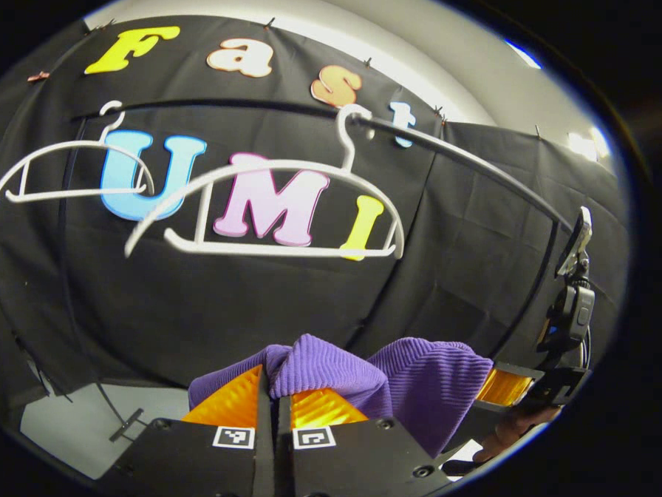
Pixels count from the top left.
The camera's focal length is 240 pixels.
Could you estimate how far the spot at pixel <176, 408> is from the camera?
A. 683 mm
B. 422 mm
A
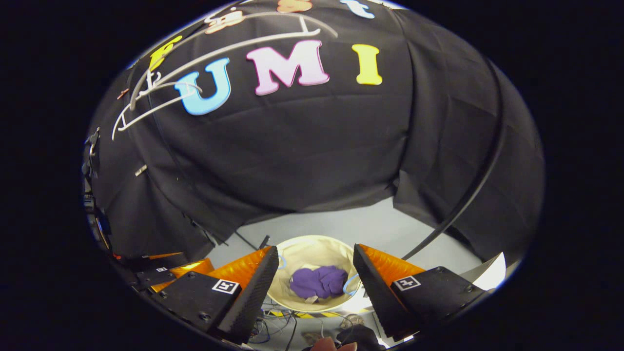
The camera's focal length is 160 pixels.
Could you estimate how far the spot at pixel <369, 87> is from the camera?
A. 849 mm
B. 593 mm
B
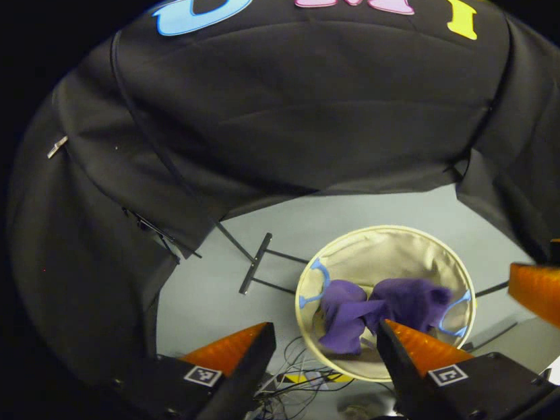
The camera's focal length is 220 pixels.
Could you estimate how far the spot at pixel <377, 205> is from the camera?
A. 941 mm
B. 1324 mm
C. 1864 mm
A
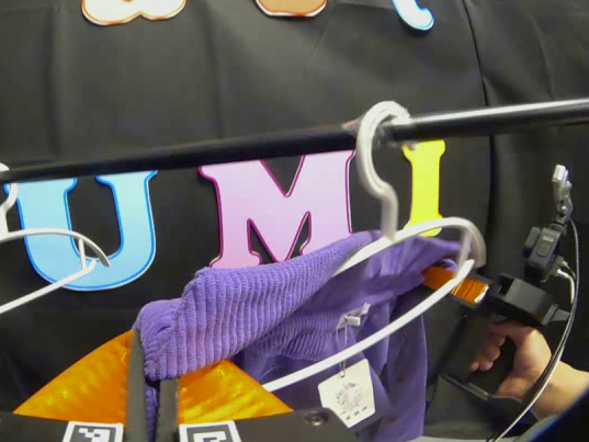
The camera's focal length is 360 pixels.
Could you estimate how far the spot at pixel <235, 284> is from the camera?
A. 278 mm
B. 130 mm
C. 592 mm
B
